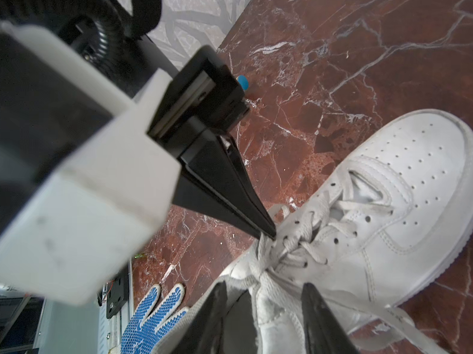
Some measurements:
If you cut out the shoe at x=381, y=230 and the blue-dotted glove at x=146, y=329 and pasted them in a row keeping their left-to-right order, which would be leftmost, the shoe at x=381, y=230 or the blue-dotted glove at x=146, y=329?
The blue-dotted glove.

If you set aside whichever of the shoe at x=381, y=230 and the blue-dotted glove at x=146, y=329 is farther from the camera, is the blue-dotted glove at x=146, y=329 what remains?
No.

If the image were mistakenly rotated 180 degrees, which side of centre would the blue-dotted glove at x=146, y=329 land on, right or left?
Right.

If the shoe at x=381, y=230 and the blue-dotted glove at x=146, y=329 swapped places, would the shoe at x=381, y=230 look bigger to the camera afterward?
No.

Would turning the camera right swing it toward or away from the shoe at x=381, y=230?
Toward.

